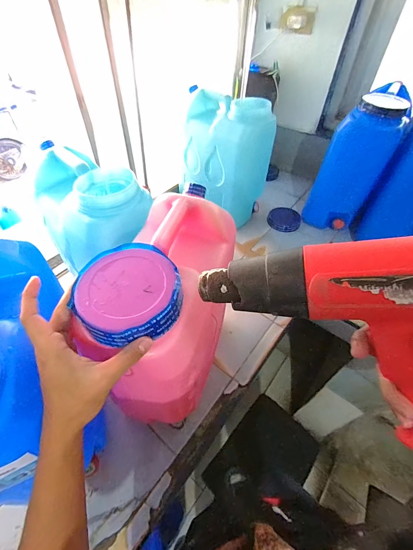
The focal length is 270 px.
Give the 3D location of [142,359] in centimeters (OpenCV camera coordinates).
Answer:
(-7.7, 9.8, 32.4)

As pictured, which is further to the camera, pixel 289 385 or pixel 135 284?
pixel 289 385

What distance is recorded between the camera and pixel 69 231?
546 millimetres

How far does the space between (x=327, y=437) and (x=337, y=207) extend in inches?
50.86

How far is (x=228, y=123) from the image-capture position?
821 millimetres

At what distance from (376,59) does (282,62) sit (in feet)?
1.197

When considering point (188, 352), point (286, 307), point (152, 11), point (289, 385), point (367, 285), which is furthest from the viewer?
point (289, 385)

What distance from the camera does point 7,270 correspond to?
40.4 cm

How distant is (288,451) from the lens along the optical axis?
165.4cm

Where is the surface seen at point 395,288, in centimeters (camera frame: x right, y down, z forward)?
(13.9, 0.9, 21.5)

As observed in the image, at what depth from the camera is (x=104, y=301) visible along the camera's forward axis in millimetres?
298

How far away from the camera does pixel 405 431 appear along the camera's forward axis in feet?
0.881

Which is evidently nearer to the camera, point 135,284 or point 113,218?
point 135,284

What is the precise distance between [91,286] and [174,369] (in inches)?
5.91

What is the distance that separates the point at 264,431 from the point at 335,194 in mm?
1390

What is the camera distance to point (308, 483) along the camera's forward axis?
158.6cm

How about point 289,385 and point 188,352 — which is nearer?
point 188,352

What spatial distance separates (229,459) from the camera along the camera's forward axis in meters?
1.576

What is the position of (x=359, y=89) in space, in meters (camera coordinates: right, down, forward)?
(0.650, -0.805, 1.183)

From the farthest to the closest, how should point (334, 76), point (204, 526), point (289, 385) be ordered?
1. point (289, 385)
2. point (204, 526)
3. point (334, 76)

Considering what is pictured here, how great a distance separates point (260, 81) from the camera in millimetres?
1157

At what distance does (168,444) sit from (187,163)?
0.894m

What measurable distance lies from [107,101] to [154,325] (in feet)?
3.404
